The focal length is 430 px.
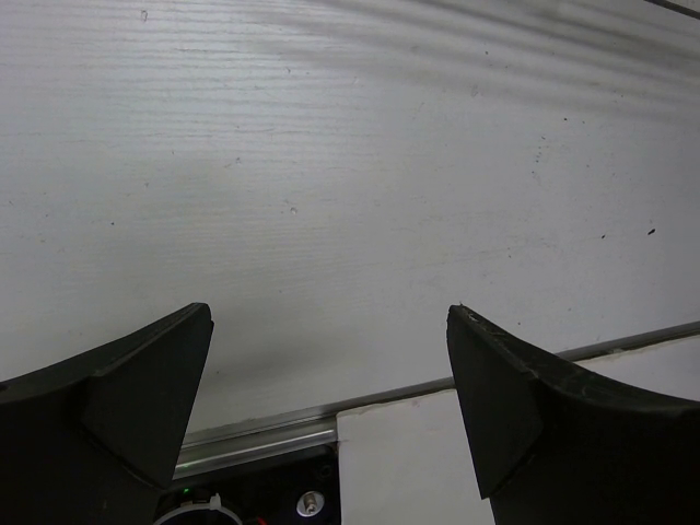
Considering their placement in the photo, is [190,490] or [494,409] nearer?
[494,409]

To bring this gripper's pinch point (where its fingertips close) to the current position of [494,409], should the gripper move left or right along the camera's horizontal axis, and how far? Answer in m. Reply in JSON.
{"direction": "right", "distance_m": 0.042}

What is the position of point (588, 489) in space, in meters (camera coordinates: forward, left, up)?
(0.066, -0.038, -0.034)

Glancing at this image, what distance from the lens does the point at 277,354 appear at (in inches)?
10.78

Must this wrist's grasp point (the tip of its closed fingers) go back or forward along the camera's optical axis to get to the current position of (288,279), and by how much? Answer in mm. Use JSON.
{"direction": "forward", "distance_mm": 116}

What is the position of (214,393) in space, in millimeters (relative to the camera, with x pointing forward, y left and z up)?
(266, 79, -78)

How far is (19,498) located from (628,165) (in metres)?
0.402

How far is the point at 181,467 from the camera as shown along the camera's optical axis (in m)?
0.264

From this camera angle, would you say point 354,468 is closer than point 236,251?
No

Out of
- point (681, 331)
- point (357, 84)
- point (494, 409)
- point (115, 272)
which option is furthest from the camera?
point (681, 331)

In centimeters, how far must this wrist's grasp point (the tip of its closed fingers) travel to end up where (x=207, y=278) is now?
12.5

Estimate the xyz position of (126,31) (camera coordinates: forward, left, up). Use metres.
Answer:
(0.212, 0.108, 0.118)

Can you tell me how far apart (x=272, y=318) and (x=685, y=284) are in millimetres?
372

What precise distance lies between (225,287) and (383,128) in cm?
13.6

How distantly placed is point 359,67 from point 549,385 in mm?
225

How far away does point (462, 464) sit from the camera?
1.097 ft

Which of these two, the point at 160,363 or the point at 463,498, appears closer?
the point at 160,363

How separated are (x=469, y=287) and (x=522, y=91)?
5.48 inches

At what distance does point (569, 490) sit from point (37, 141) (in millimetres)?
254

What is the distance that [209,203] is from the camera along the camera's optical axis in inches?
9.52

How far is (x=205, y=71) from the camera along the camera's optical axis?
0.746ft

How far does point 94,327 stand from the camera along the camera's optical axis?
23.6 cm

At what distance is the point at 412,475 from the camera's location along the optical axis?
321 millimetres

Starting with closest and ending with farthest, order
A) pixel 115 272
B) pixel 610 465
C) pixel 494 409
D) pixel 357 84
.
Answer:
pixel 610 465
pixel 494 409
pixel 115 272
pixel 357 84

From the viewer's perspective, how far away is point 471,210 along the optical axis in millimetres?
297

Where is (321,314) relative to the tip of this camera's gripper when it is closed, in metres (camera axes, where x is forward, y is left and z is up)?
(0.128, 0.008, -0.014)

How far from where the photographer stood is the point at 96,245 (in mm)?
228
